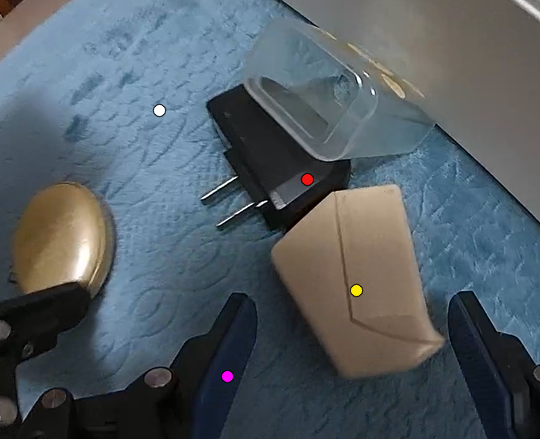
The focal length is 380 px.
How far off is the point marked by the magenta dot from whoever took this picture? 9.3 centimeters or so.
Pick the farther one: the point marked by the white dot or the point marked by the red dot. the point marked by the white dot
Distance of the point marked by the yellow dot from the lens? Looks like 10.3 centimeters.
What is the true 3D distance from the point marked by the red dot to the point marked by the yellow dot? It's about 3.9 centimeters.
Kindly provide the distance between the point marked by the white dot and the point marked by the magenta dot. That's roughly 12.5 centimeters.
